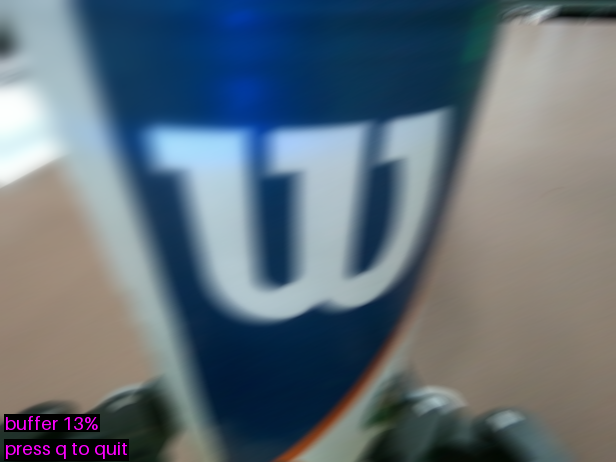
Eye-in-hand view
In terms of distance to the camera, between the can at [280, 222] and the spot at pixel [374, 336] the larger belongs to the spot at pixel [374, 336].
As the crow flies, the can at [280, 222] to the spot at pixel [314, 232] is 0.6 centimeters.
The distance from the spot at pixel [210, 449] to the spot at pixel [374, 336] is 5.6 centimeters.
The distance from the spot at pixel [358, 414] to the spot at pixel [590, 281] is 26.5 centimeters.
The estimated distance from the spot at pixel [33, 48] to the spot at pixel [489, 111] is 57.7 centimeters.
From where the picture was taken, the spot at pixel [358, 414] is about 9.3 centimeters away.
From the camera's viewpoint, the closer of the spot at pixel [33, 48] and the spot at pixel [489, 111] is the spot at pixel [33, 48].
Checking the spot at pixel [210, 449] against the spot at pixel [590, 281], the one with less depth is the spot at pixel [210, 449].
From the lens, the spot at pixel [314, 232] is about 5.8 centimeters away.
